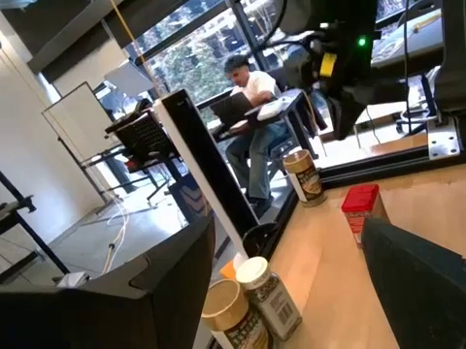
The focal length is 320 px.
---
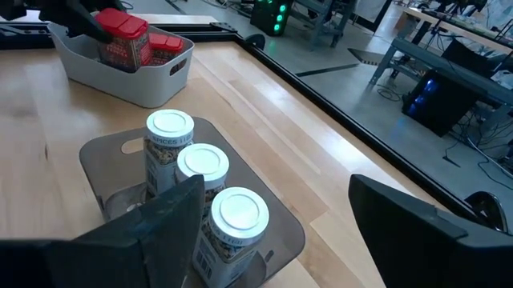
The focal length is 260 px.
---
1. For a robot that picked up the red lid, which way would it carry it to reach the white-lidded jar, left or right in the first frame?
Left.
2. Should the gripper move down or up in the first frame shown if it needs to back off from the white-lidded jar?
Up.
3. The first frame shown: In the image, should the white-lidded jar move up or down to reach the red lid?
Up.
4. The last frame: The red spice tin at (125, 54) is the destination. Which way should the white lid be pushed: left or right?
Left.
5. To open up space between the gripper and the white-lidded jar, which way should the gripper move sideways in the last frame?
Right.
